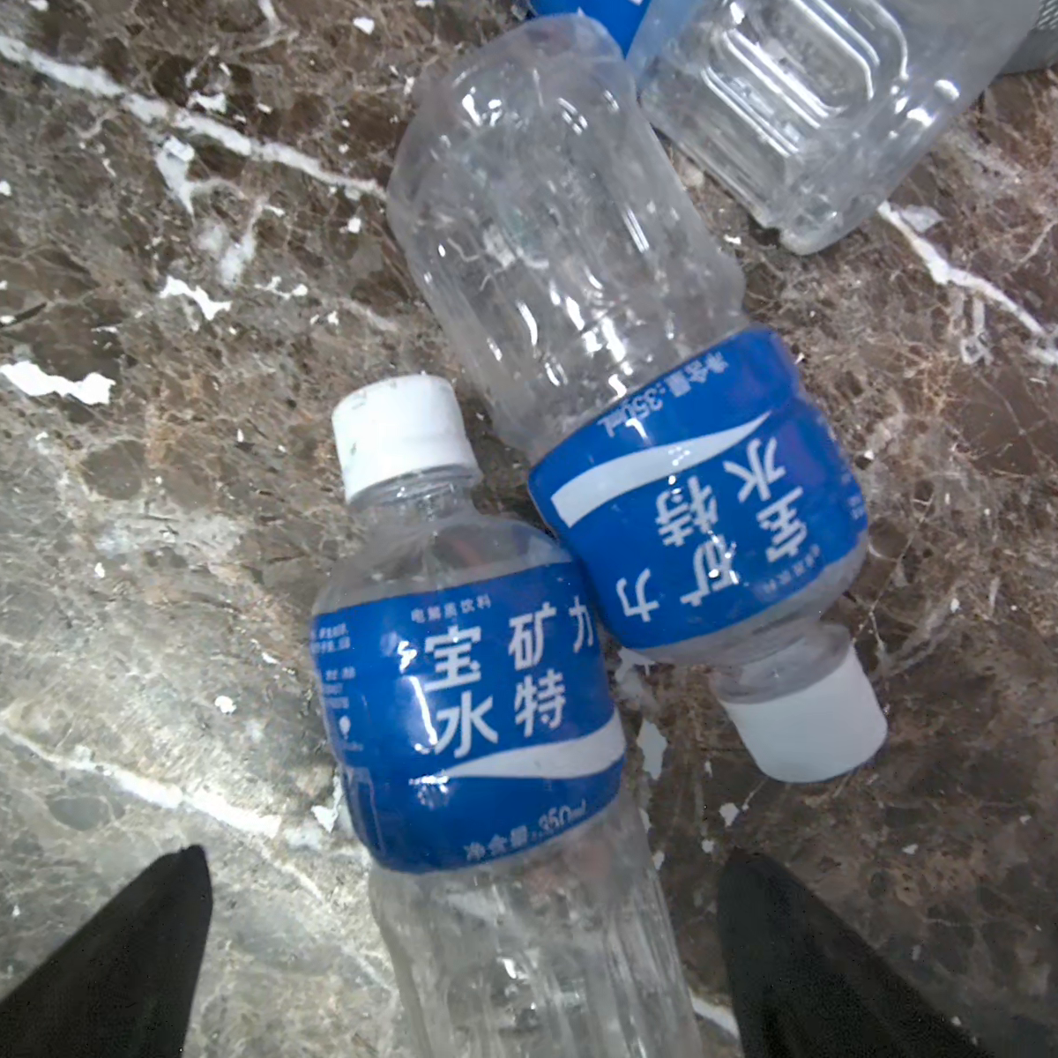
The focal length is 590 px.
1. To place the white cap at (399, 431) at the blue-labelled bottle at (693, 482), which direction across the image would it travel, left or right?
right
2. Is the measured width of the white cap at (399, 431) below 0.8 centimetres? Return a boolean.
false
